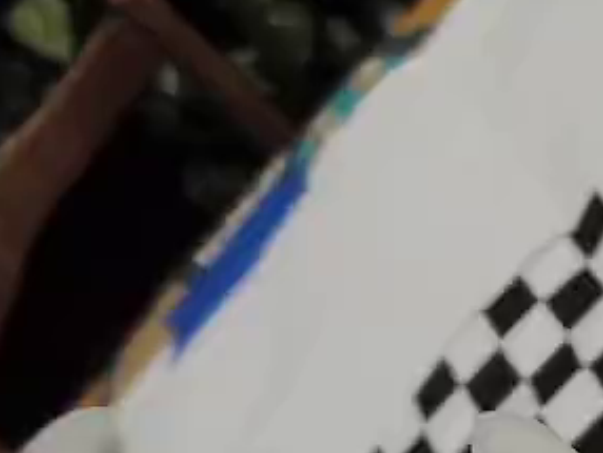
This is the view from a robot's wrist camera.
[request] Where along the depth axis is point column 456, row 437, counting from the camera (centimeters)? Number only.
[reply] 38.3
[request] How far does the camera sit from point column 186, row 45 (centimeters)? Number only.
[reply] 84.5
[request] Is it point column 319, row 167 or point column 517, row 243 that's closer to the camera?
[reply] point column 517, row 243
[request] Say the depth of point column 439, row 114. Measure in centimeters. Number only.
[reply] 51.3
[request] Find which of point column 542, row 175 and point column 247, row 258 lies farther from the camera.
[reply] point column 247, row 258
